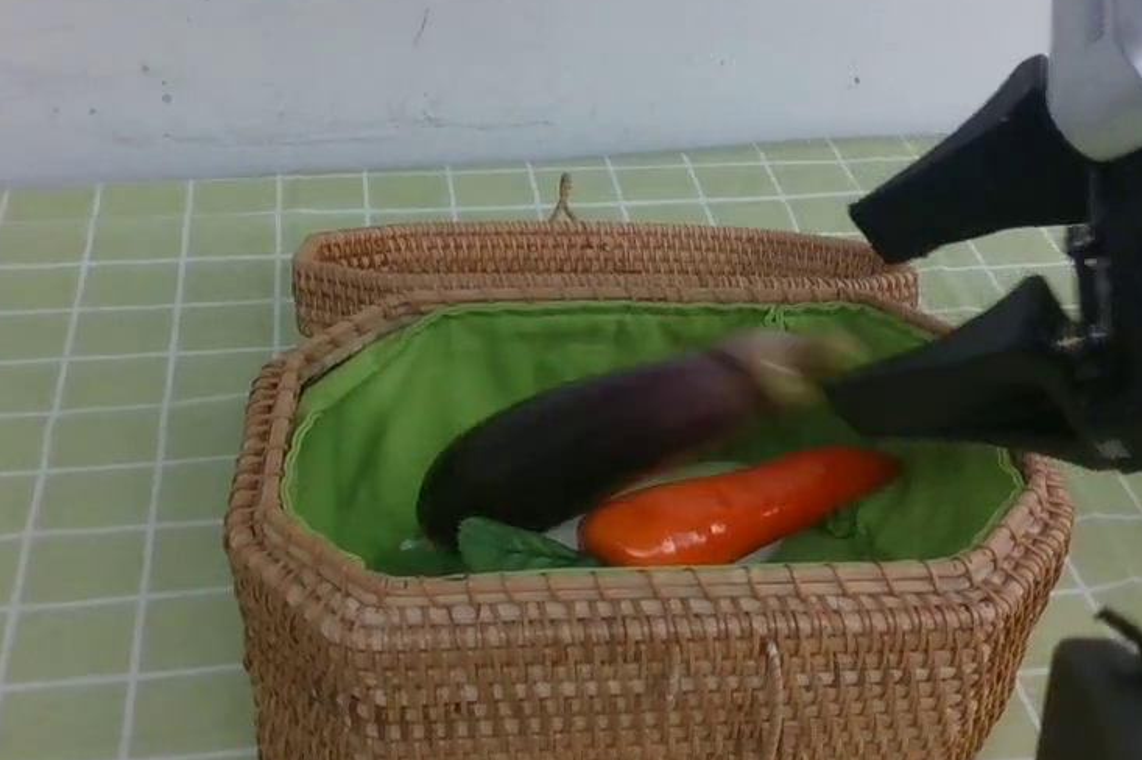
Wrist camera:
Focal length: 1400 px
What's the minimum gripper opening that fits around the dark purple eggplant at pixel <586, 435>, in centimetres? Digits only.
3.9
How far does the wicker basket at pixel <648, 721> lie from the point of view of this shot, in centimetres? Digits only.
41.6
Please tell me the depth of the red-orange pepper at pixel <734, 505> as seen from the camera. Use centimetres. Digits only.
51.2
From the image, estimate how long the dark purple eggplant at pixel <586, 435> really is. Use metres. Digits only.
0.163
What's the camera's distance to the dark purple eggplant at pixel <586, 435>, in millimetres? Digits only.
490
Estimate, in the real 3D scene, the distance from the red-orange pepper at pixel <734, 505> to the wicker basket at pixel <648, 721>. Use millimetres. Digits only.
116
